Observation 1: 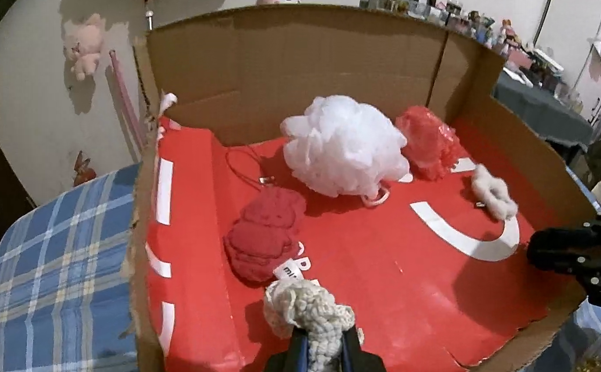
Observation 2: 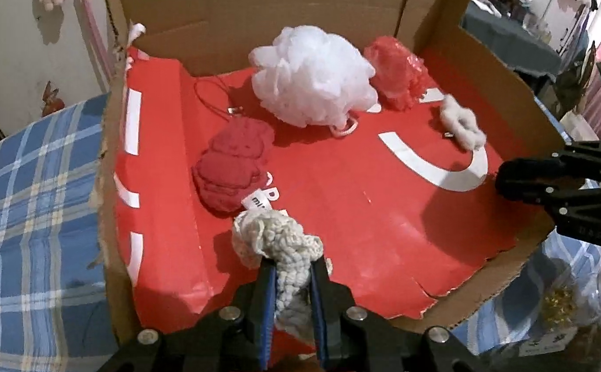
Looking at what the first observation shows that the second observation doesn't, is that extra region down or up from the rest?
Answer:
up
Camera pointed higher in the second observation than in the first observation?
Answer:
no
